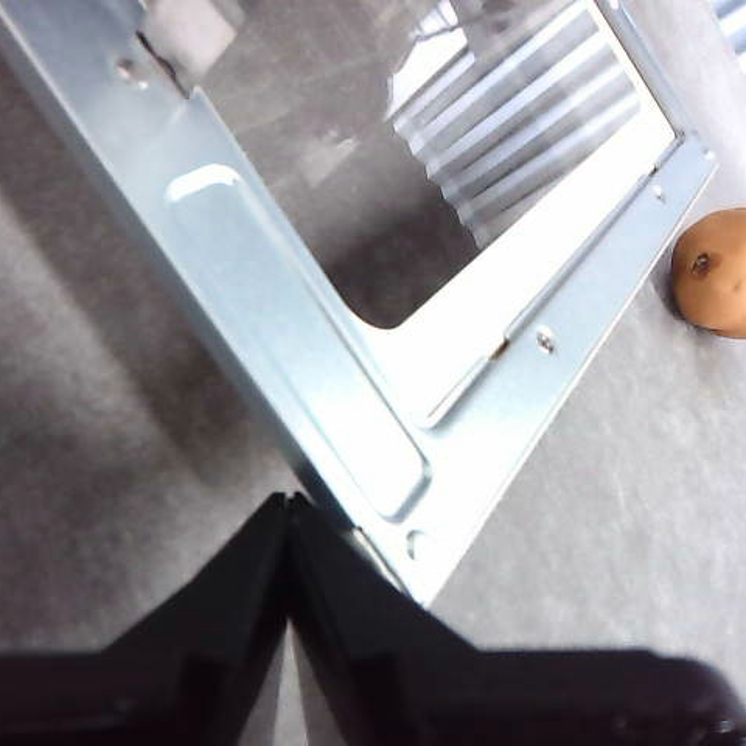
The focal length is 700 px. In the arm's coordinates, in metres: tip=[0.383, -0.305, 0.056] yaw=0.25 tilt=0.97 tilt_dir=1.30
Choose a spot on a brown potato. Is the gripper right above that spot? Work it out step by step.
Brown potato: at (721, 257)
Going straight down, the gripper lands at: (185, 574)
Gap right in the image ≈ 0.255 m
Gap up in the image ≈ 0.164 m
Image right, in the arm's axes = (cos(yaw), sin(yaw)) = (cos(0.25), sin(0.25)) = (0.969, 0.247)
Image up, in the arm's axes = (-sin(yaw), cos(yaw)) = (-0.247, 0.969)
Move = gap right × image right + gap up × image up = 0.255 × (0.969, 0.247) + 0.164 × (-0.247, 0.969) = (0.207, 0.222) m
Target = tip + move = (0.383, -0.305) + (0.207, 0.222) = (0.590, -0.083) m
Length of the move = √(0.207² + 0.222²) = 0.304 m
Lined up (within 0.02 m)? 0.304 ≥ 0.02, so no
